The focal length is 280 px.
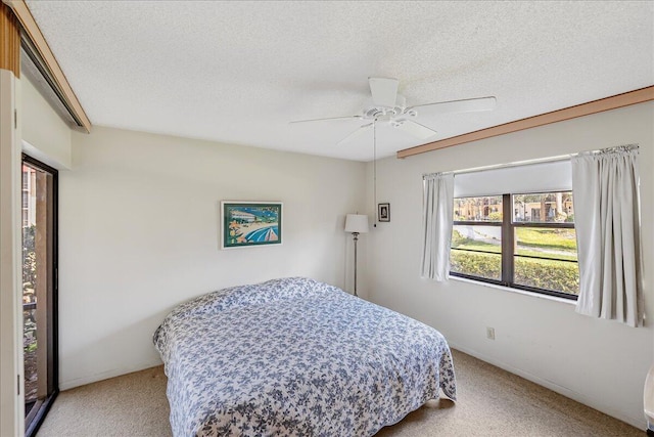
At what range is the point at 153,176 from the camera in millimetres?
2803

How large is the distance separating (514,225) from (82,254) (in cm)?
406

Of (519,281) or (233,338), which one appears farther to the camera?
(519,281)

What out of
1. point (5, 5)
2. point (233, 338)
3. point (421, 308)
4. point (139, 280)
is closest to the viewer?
point (5, 5)

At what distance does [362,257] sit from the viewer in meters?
4.31

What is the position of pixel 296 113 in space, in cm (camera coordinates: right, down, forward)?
(-24, -84, 227)

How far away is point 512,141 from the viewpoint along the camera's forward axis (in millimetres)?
2689

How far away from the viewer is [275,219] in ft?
11.5

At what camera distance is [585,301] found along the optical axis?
224cm

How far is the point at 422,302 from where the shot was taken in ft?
11.6

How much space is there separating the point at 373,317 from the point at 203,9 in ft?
7.98

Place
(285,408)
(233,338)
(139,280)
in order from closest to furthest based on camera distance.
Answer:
1. (285,408)
2. (233,338)
3. (139,280)

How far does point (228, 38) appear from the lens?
1.34 m

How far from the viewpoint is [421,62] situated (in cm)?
154

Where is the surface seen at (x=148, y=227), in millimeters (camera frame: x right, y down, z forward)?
(-1741, 90, 2777)

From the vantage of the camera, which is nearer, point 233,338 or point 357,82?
point 357,82

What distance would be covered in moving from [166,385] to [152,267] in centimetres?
108

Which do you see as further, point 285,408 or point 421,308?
point 421,308

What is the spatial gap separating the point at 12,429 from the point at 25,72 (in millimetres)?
1703

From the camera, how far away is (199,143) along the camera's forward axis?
3047mm

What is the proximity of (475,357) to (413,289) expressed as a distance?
967 millimetres

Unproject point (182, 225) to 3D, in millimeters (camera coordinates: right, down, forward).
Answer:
(-1496, 74, 2943)

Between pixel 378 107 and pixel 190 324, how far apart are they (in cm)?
228
